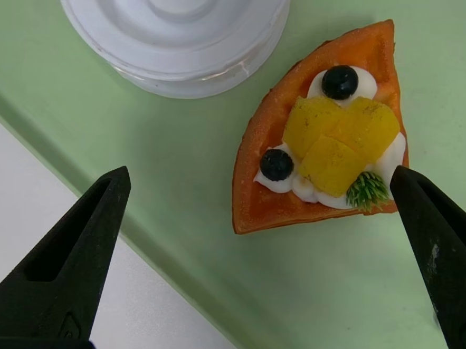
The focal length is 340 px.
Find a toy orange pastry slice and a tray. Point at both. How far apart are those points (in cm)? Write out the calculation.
Toy orange pastry slice: pixel (322, 153), depth ≈ 12.4 cm
Tray: pixel (310, 291), depth ≈ 18.1 cm
Gap across the image ≈ 6.7 cm
Depth gap = 18.1 - 12.4 = 5.7 cm
Straight-line distance = √(gap across the image² + depth gap²) = √(6.7² + 5.7²) = 8.8 cm
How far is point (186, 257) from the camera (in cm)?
18.4
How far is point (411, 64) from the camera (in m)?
0.17
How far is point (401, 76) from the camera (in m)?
0.17
